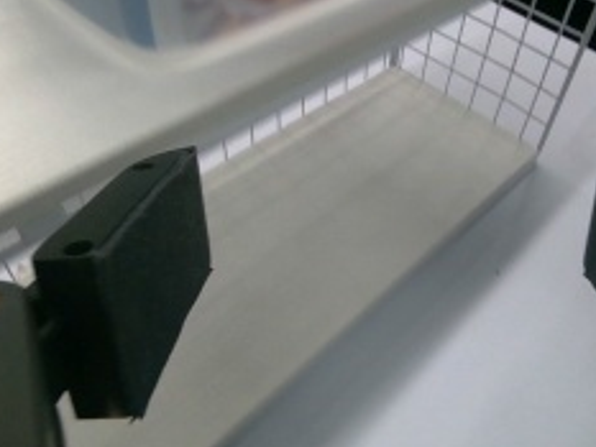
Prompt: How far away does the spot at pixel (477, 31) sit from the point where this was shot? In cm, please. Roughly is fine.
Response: 56 cm

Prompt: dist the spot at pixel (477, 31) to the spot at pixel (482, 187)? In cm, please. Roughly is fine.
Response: 25 cm

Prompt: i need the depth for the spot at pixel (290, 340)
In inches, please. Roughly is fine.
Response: 12 in

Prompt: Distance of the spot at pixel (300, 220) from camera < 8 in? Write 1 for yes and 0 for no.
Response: 0

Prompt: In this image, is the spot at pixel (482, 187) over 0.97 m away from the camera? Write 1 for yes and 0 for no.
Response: 0

